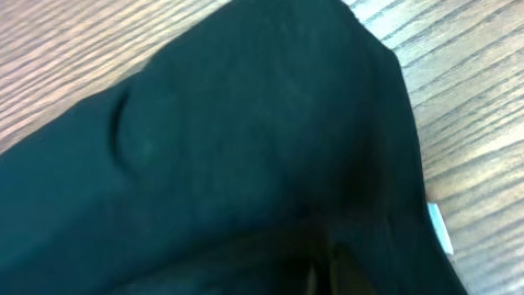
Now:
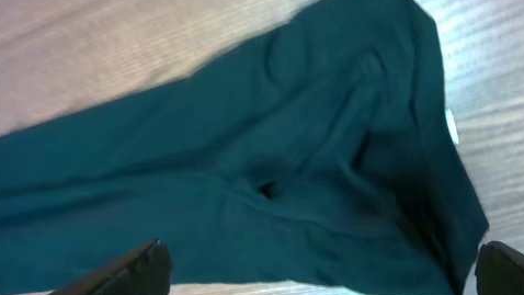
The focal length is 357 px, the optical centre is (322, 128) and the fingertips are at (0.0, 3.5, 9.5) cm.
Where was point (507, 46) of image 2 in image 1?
[446, 65]
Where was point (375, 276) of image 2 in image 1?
out of view
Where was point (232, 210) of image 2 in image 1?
out of view
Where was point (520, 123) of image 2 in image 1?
[491, 183]
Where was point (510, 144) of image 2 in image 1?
[483, 219]
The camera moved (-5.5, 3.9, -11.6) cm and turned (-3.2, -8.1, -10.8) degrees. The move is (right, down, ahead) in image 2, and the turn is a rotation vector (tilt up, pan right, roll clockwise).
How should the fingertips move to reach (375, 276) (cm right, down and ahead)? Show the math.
Match in image 1: out of view, so can't triangulate
Depth ≈ 30.2 cm
Right of the camera = (x - centre x) × depth / focal length = (375 - 322) × 30.2 / 357 = 4.5 cm
Down from the camera = (y - centre y) × depth / focal length = (276 - 128) × 30.2 / 357 = 12.5 cm
Offset = (right, down, depth) - fingertips = (4.5, 12.5, 30.2) - (0.0, 3.5, 9.5) = (4.5, 9.0, 20.7) cm
Would closing now pinch that exact spot? no
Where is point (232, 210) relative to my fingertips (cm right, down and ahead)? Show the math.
Match in image 1: out of view, so can't triangulate
Depth ≈ 32.8 cm
Right of the camera = (x - centre x) × depth / focal length = (232 - 322) × 32.8 / 357 = -8.3 cm
Down from the camera = (y - centre y) × depth / focal length = (210 - 128) × 32.8 / 357 = 7.5 cm
Offset = (right, down, depth) - fingertips = (-8.3, 7.5, 32.8) - (0.0, 3.5, 9.5) = (-8.3, 4.0, 23.3) cm
Would closing now pinch that exact spot? no
